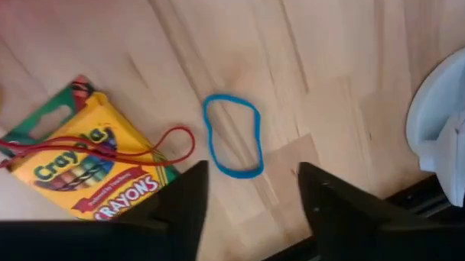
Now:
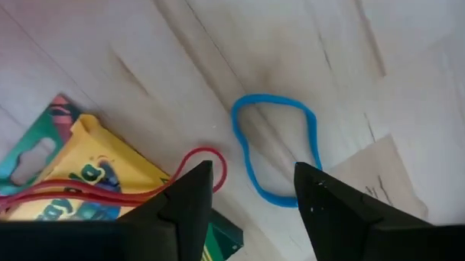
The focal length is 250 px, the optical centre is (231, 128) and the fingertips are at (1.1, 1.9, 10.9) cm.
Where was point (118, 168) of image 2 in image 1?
[117, 133]
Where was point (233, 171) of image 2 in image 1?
[199, 146]
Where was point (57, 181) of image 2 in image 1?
[70, 138]
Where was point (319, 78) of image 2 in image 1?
[265, 89]
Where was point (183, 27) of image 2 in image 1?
[178, 42]
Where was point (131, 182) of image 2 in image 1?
[126, 145]
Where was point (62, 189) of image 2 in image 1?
[72, 144]
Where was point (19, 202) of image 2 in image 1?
[36, 151]
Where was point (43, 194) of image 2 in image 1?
[56, 147]
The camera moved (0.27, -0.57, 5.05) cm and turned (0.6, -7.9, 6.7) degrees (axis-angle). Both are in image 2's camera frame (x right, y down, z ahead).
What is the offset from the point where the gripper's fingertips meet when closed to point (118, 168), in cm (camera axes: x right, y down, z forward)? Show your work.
Match in image 1: (117, 133)
Lens distortion: small
With the camera's turn undone = (117, 133) rotated by (-0.6, 7.9, -6.7) degrees = (158, 146)
Disparity in x = 158 - 118 = 40 px
Pixels from centre = 158 - 231 = -73 px
Depth = (focal length · move right - pixels from centre · move ahead) / disparity = (250 · 0.27 - (-73) · 5.05) / 40 = (67.5 - (-368.65)) / 40 = 436.15 / 40 = 10.9 cm
Right of the camera = (x - centre x) · depth / focal length = (118 - 231) · 10.9 / 250 = -4.9 cm
Down from the camera = (y - centre y) · depth / focal length = (168 - 128) · 10.9 / 250 = 1.7 cm
From the fingertips = (right, down, depth) - fingertips = (-4.9, 1.7, 10.9) - (1.1, 1.9, 10.9) = (-6.0, -0.2, 0.0) cm
Between the fingers? no
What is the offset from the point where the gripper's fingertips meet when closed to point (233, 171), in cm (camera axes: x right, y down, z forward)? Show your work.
Match in image 1: (199, 146)
Lens distortion: small
With the camera's turn undone = (199, 146) rotated by (-0.6, 7.9, -6.7) degrees = (236, 150)
Disparity in y = 150 - 171 = -21 px
Pixels from centre = 150 - 128 = 22 px
Depth = (focal length · move down - pixels from centre · move ahead) / disparity = (250 · (-0.57) - 22 · 5.05) / (-21) = (-142.5 - 111.1) / (-21) = -253.6 / (-21) = 12.1 cm
Right of the camera = (x - centre x) · depth / focal length = (233 - 231) · 12.1 / 250 = 0.1 cm
Down from the camera = (y - centre y) · depth / focal length = (171 - 128) · 12.1 / 250 = 2.1 cm
From the fingertips = (right, down, depth) - fingertips = (0.1, 2.1, 12.1) - (1.1, 1.9, 10.9) = (-1.0, 0.2, 1.2) cm
Between the fingers? maybe
